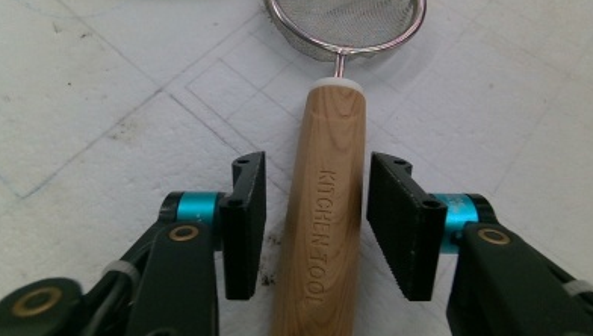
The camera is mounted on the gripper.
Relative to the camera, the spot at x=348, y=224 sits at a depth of 9 cm.
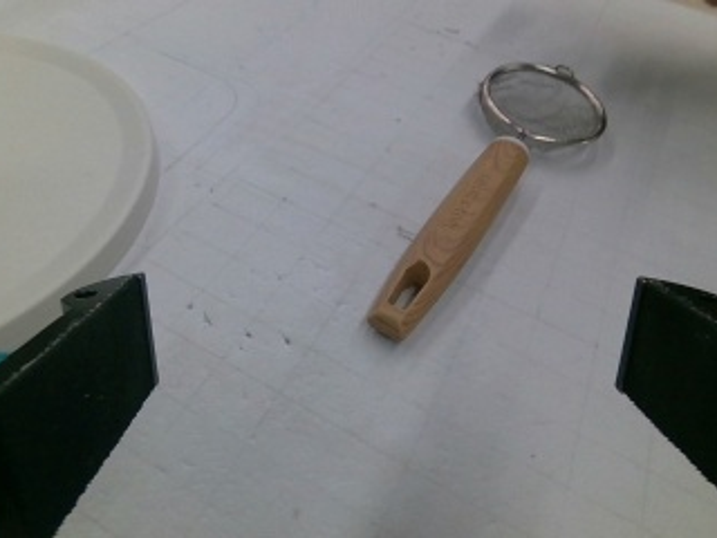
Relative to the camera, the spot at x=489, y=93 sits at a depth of 29 cm.
